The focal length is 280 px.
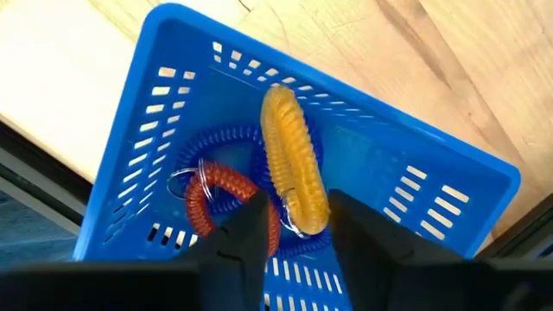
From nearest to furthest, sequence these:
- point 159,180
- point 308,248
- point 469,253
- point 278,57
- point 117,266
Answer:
point 117,266
point 278,57
point 469,253
point 159,180
point 308,248

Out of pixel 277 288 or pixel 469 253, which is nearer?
pixel 469 253

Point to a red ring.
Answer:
[220,203]

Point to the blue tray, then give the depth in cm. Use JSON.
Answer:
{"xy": [155, 121], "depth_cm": 11.0}

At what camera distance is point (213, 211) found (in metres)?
0.142

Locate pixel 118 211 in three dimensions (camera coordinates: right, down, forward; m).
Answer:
(-0.062, 0.022, 0.111)

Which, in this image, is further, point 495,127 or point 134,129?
point 495,127

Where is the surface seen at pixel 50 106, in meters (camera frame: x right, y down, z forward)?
(-0.110, -0.023, 0.136)

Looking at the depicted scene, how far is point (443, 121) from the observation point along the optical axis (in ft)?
0.548

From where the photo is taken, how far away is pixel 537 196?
0.194m

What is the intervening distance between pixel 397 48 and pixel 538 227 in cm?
15.8

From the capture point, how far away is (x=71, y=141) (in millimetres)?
143

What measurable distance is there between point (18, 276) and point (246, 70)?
0.315 ft

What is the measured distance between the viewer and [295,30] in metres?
0.141

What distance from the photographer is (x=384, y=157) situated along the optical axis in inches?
6.51

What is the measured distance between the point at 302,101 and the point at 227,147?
0.044 meters

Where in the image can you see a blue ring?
(229, 139)

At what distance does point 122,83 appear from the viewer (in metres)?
0.137

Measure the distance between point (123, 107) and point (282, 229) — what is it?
0.113 meters

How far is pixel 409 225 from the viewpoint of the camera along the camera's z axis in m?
0.152

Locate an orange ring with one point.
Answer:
[294,173]
